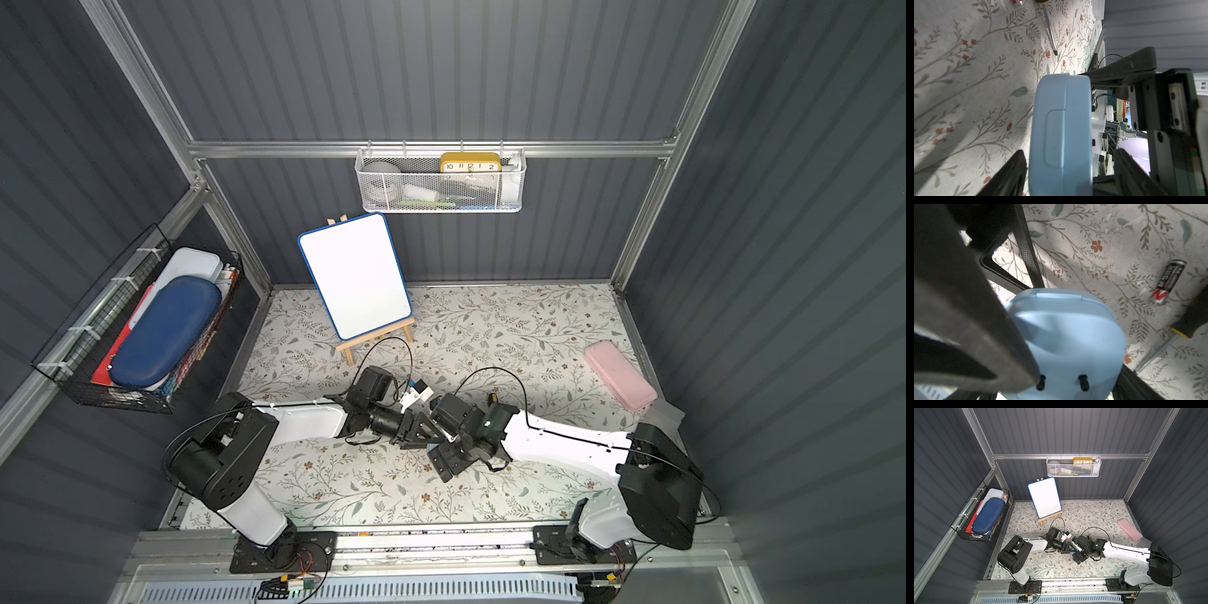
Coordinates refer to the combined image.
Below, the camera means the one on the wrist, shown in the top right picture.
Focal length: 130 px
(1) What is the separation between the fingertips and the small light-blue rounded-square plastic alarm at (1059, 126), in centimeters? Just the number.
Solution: 3.4
